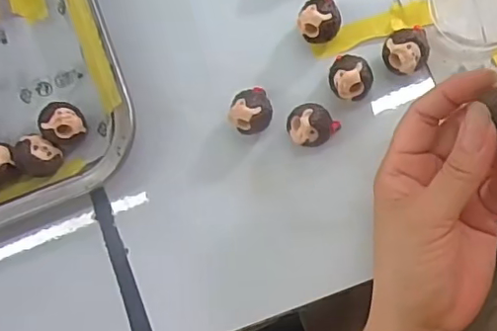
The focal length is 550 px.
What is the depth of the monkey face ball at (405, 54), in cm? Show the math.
Edge pixels: (405, 28), (405, 75)
Real size ~ 2.7 cm
Size in pixels = 75 - 28 = 47 px
Distance from the camera = focal length * real size / size in pixels = 550 * 2.7 / 47 = 31.6 cm
